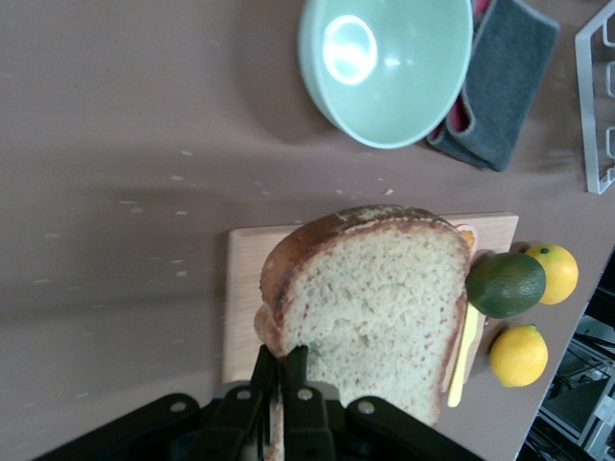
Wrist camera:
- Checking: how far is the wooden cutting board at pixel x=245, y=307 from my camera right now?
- Judging by eye, the wooden cutting board at pixel x=245, y=307 is 27.9 centimetres from the camera.
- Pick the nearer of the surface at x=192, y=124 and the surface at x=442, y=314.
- Looking at the surface at x=192, y=124 and the surface at x=442, y=314, what sits nearer the lens is the surface at x=442, y=314.
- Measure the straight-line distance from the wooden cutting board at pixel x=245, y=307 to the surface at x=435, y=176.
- As the crow flies, the wooden cutting board at pixel x=245, y=307 to the surface at x=435, y=176 is 21.1 centimetres.
